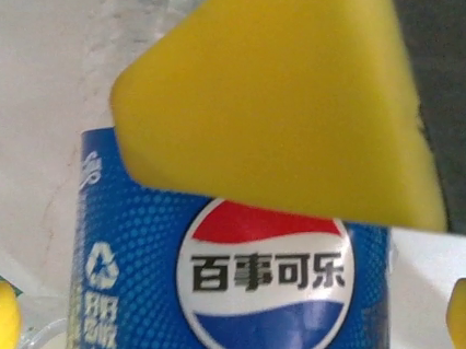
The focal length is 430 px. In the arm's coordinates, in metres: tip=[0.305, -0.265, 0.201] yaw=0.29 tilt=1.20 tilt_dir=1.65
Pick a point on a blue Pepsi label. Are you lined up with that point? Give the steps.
Blue Pepsi label: at (208, 301)
Where the gripper would land if lowered vertically: (232, 302)
Offset right in the picture: about -0.019 m
Offset up in the picture: about -0.011 m
Picture right, in the arm's axes = (cos(yaw), sin(yaw)) = (cos(0.29), sin(0.29)) = (0.958, 0.286)
Picture up, in the arm's axes = (-sin(yaw), cos(yaw)) = (-0.286, 0.958)
Move = offset right * picture right + offset up * picture up = -0.019 * (0.958, 0.286) + (-0.011) * (-0.286, 0.958) = (-0.015, -0.016) m
New position = tip + move = (0.305, -0.265) + (-0.015, -0.016) = (0.290, -0.281) m
Length of the move = sqrt((-0.015)^2 + (-0.016)^2) = 0.022 m
Lined up (within 0.02 m)? 0.022 >= 0.02, so no
